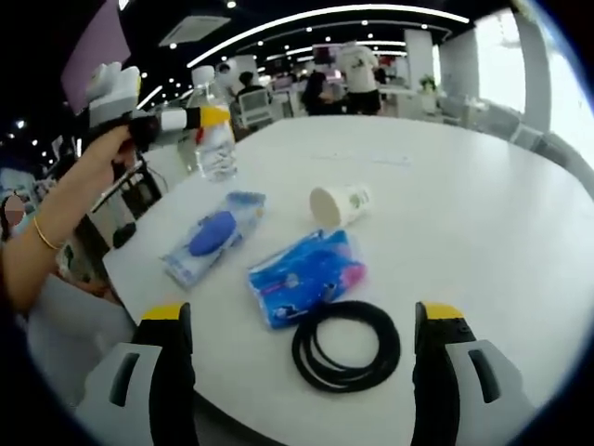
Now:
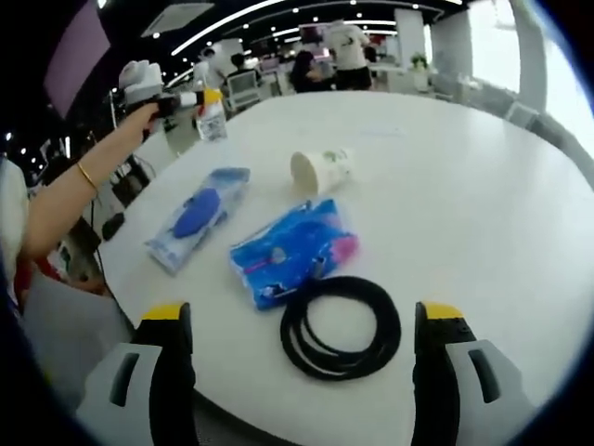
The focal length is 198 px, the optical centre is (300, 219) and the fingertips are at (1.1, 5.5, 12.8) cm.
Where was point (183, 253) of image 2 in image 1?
[199, 271]
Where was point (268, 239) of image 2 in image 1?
[284, 265]
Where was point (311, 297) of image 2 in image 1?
[321, 319]
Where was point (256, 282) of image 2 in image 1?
[271, 303]
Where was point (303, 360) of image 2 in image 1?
[311, 375]
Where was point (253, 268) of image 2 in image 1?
[269, 291]
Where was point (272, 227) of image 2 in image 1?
[287, 253]
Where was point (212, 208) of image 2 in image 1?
[227, 230]
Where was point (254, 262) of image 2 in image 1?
[270, 285]
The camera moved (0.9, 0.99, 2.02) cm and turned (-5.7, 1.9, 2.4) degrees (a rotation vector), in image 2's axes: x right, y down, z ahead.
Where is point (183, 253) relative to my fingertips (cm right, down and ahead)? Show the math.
Same point in image 1: (199, 271)
Lens distortion: too large to triangulate
Depth by eye ≈ 24.9 cm
Right of the camera ≈ -17.2 cm
Down from the camera ≈ 4.9 cm
From the fingertips = (right, down, depth) - fingertips = (-17.2, 4.9, 24.9) - (1.1, 5.5, 12.8) = (-18.3, -0.6, 12.1) cm
Between the fingers? no
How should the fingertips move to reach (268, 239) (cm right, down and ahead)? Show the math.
Same point in image 1: (284, 265)
Lens distortion: small
Without the rotation = (284, 265) rotated by (5.7, -1.9, -2.4) degrees = (279, 246)
Parallax in x = 279 - 268 = 11 px
Pixels from centre = 279 - 300 = -21 px
Depth = (focal length × move right - pixels from centre × move ahead) / parallax = (198 × 0.9 - (-21) × 2.02) / 11 = (178.2 - (-42.42)) / 11 = 220.62 / 11 = 20.1 cm
Right of the camera = (x - centre x) × depth / focal length = (268 - 300) × 20.1 / 198 = -3.2 cm
Down from the camera = (y - centre y) × depth / focal length = (239 - 219) × 20.1 / 198 = 2.0 cm
From the fingertips = (right, down, depth) - fingertips = (-3.2, 2.0, 20.1) - (1.1, 5.5, 12.8) = (-4.3, -3.5, 7.3) cm
Between the fingers? no
